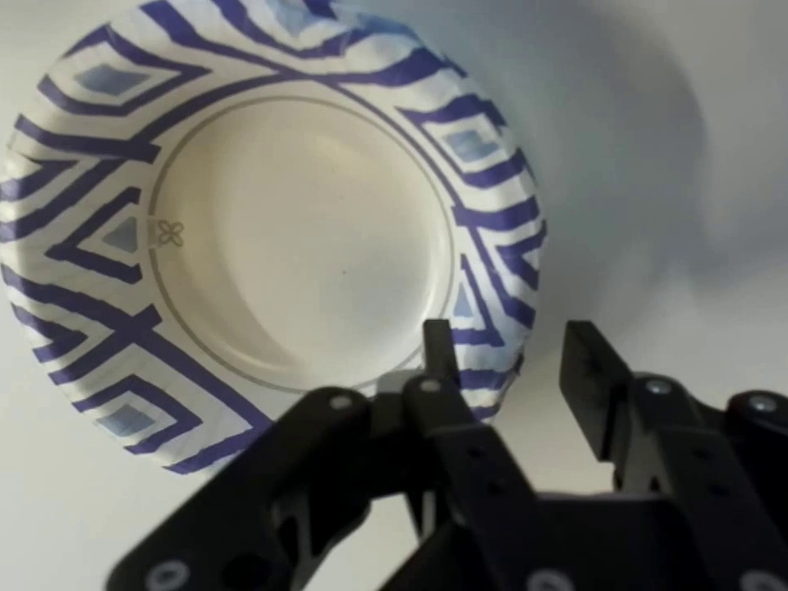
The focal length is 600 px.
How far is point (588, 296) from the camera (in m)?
0.201
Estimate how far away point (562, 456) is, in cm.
23.0
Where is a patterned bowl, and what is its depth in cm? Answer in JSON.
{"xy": [269, 202], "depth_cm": 19.0}
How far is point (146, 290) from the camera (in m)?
0.198
